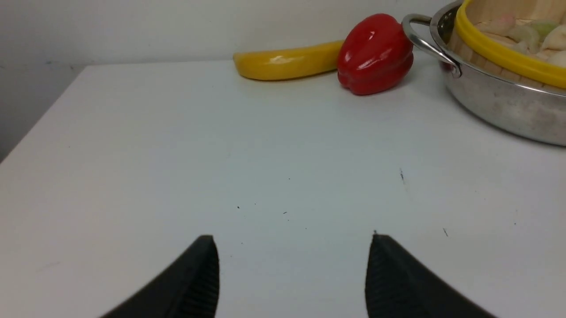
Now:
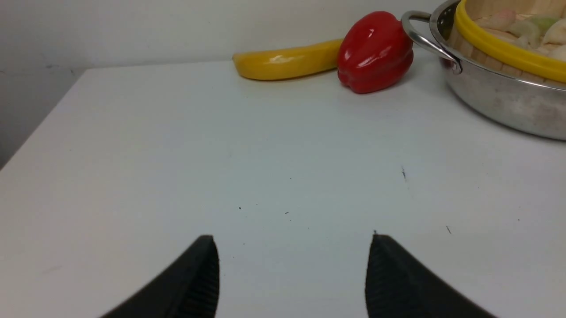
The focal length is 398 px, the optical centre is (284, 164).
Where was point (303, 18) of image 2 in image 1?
[304, 19]
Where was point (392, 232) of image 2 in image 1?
[391, 232]
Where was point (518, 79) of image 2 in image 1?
[517, 84]
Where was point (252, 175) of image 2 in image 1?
[251, 174]
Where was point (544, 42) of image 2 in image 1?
[543, 48]
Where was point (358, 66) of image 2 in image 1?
[358, 68]
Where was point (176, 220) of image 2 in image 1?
[175, 219]
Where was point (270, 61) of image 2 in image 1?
[271, 61]
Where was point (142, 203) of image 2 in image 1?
[141, 201]
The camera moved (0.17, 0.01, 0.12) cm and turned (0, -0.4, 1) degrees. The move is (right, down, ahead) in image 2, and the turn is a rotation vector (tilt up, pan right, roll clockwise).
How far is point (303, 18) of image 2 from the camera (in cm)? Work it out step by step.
In image 1: (304, 19)
Lens distortion: small
Without the rotation = (304, 19) rotated by (0, 0.4, -1) degrees = (304, 19)
Shift in x = 304 - 303 = 1 px, too small to triangulate
Depth by eye: about 51.7 cm
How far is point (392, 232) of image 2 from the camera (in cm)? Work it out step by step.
In image 1: (391, 232)
Lens distortion: small
Without the rotation = (391, 232) rotated by (0, 0.4, -1) degrees = (395, 230)
Shift in x = 395 - 392 = 3 px, too small to triangulate
Depth by eye: about 31.2 cm
